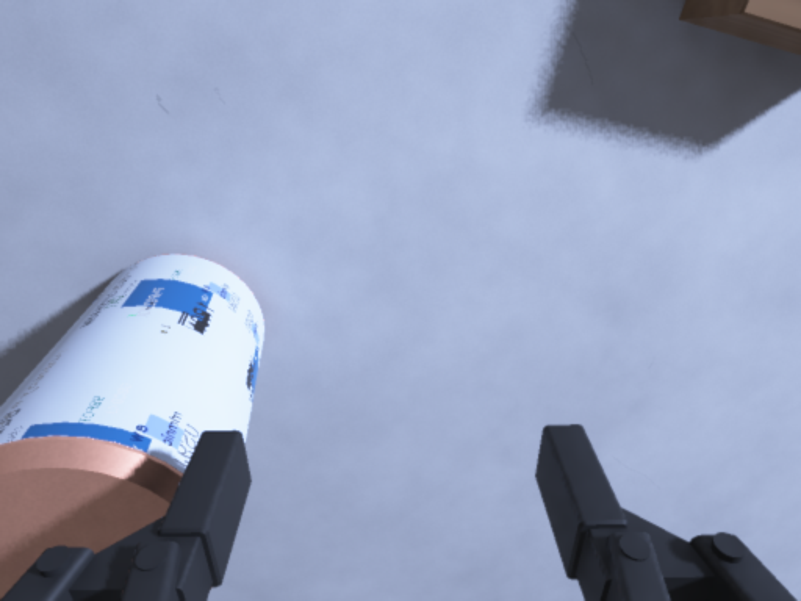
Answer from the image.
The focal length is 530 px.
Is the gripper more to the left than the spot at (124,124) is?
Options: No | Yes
No
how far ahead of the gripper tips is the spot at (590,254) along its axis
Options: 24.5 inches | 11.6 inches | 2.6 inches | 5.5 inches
5.5 inches
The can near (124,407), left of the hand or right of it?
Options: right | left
left
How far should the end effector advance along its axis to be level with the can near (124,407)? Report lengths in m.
0.014 metres
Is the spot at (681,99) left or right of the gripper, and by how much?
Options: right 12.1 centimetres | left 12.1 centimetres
right 12.1 centimetres
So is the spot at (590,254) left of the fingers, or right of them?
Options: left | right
right
